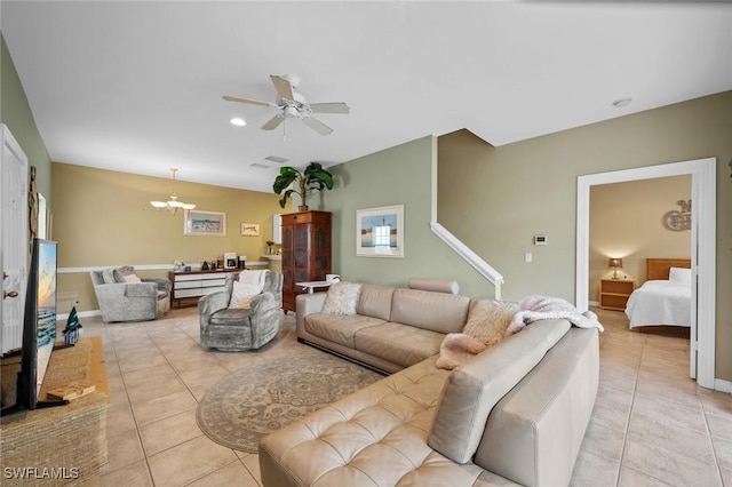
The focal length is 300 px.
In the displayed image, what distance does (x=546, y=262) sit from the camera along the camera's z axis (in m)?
3.69

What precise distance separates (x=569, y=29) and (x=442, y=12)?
0.85 metres

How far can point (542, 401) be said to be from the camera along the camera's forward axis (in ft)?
3.74

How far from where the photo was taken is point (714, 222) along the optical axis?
8.79ft

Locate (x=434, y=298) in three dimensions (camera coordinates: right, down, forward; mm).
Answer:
(717, 585, 3123)

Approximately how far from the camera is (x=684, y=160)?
283cm

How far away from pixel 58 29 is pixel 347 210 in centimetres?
350

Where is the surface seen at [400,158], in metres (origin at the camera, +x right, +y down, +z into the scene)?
(0.48, -1.18, 4.11)

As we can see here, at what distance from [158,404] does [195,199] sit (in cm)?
519

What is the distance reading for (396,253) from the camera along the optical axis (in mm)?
4129

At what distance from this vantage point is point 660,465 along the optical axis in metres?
1.73

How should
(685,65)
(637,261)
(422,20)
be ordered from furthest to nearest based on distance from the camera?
(637,261) > (685,65) > (422,20)

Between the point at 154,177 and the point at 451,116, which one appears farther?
the point at 154,177

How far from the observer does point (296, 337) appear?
4020 millimetres

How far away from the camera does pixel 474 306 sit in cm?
280

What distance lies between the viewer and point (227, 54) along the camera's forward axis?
7.17 ft

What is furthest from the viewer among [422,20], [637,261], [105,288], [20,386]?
[637,261]

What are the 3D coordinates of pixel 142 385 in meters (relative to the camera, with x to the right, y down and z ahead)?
(-2.04, 1.30, 2.71)

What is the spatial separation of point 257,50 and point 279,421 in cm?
270

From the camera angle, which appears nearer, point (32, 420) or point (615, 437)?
point (32, 420)

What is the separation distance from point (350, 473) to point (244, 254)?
22.7ft

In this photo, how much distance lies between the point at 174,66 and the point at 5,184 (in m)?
1.47

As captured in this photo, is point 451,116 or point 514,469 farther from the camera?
point 451,116
